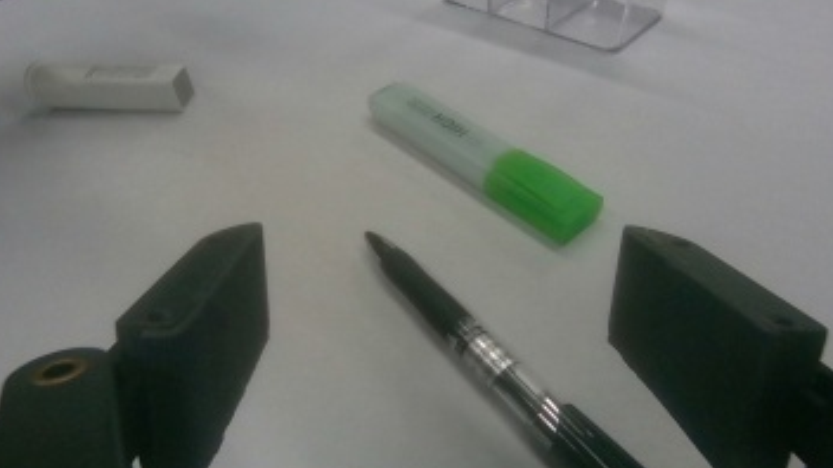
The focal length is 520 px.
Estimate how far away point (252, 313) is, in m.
0.087
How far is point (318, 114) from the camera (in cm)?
26.8
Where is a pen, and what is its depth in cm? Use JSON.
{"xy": [585, 452], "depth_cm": 13.2}
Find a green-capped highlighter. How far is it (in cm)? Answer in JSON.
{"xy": [519, 180], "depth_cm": 19.8}
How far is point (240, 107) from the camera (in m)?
0.281
